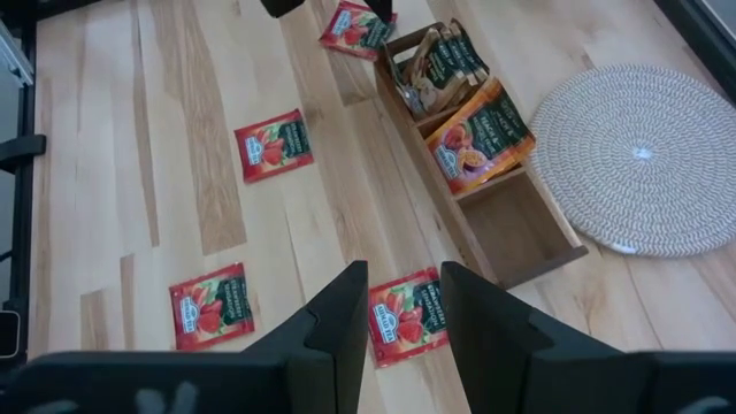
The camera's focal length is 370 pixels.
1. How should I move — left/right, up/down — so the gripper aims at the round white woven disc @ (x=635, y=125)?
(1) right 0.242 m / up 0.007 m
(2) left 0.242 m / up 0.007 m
(1)
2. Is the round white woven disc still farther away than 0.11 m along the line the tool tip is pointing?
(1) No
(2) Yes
(2)
